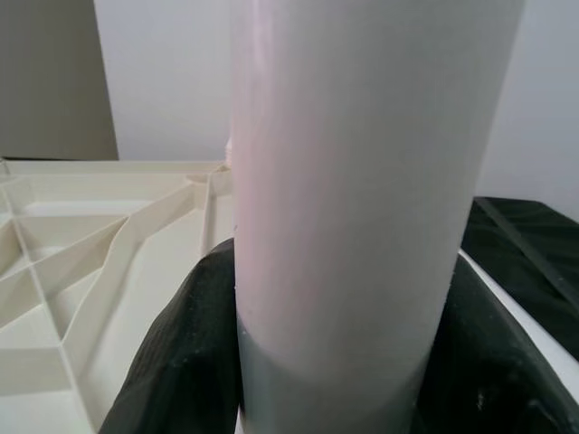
### Need depth of the spot at pixel 317,263 from the camera. Answer in meters.
approx. 0.052 metres

### Which of these is closer to the viewer: the spot at pixel 533,250 or the spot at pixel 406,390?
the spot at pixel 406,390

### What's the depth of the spot at pixel 358,263 in this frame in meters?
approx. 0.051 metres

